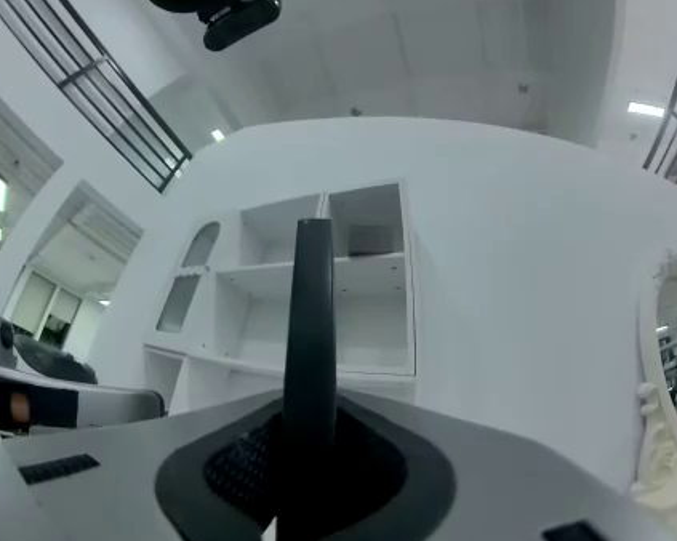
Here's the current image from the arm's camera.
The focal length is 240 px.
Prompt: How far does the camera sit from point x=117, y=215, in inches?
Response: 69.4

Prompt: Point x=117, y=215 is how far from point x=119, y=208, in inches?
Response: 4.6

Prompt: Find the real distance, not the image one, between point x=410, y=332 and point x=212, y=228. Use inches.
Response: 36.2

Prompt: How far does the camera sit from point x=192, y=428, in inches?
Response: 2.4

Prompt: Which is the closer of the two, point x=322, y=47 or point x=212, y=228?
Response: point x=212, y=228

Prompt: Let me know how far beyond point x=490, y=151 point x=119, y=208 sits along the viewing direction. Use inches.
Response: 23.7

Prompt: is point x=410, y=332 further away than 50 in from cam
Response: no

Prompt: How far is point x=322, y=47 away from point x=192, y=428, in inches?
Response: 156.0

